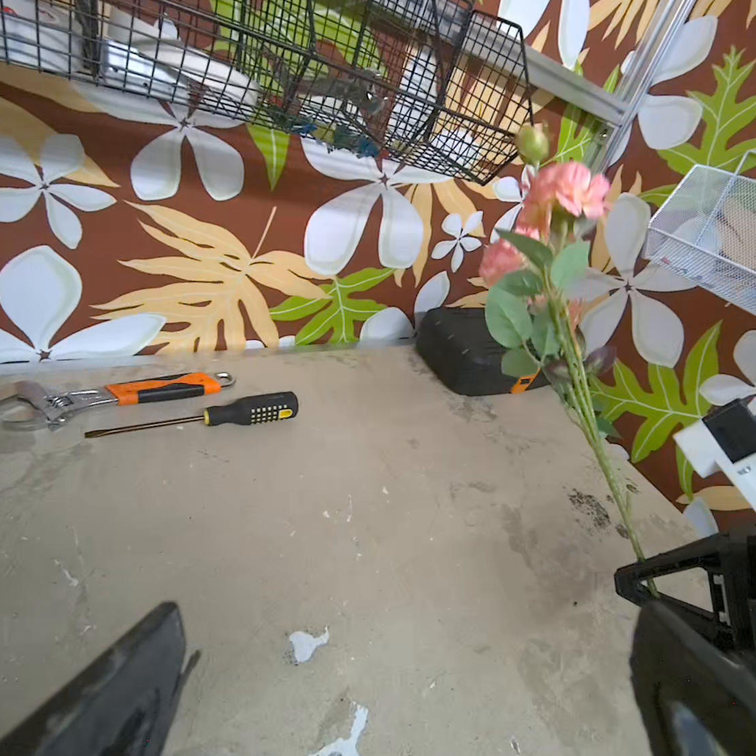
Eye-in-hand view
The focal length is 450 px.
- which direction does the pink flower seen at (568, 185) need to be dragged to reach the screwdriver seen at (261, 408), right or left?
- Left
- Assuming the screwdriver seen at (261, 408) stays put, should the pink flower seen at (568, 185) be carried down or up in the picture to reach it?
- Down
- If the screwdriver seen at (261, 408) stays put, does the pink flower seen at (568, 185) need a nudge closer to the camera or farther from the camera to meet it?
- Farther
